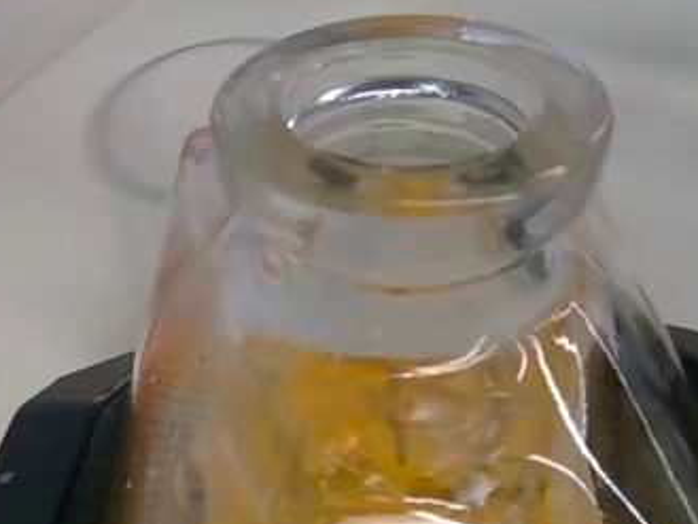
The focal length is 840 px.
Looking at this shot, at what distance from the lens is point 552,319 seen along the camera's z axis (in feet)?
0.27

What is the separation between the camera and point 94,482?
0.07 metres

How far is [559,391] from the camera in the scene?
0.251ft

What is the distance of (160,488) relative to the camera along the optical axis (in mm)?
71

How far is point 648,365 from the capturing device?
79 mm

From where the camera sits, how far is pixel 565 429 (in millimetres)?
74

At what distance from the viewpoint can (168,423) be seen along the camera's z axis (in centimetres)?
7.6

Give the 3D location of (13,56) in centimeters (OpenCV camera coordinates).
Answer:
(-16.6, -10.2, 40.7)

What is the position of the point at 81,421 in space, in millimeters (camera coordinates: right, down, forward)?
(-23, 14, 72)

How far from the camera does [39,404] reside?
74 millimetres

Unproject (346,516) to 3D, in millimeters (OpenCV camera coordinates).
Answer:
(0, 21, 69)

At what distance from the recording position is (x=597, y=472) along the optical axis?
0.07 m
